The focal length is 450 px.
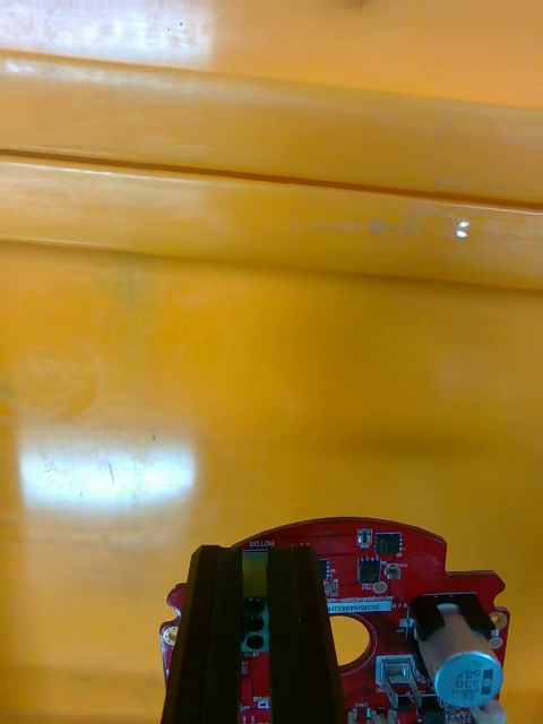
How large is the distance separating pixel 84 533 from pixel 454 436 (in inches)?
6.36

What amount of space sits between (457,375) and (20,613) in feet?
0.75

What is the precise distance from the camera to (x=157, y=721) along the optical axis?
244mm

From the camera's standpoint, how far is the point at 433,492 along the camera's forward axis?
185mm

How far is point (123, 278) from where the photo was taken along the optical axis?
15.1 cm

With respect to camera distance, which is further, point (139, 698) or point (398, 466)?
point (139, 698)

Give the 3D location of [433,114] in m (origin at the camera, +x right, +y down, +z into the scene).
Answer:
(0.030, -0.041, 0.076)

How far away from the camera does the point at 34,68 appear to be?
73 millimetres

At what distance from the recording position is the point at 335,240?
3.30 inches

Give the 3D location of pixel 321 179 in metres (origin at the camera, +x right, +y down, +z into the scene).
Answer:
(0.011, -0.031, 0.080)

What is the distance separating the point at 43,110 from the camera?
7.5cm

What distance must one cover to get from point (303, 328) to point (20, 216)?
0.10m

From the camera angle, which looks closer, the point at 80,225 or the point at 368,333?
the point at 80,225

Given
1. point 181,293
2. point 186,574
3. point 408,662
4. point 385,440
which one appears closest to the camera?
point 408,662

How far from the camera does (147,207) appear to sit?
0.08 metres

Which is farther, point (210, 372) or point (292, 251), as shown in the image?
point (210, 372)

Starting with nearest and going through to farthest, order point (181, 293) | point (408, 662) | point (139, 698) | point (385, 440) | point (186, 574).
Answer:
1. point (408, 662)
2. point (181, 293)
3. point (385, 440)
4. point (186, 574)
5. point (139, 698)

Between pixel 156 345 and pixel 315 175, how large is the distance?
98mm

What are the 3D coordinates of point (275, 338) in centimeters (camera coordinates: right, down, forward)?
(0.5, -0.4, 16.0)

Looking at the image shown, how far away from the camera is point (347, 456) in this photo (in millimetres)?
178

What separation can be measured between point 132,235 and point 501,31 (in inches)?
4.86

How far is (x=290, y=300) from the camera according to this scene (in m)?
0.15

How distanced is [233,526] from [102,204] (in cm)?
15.2
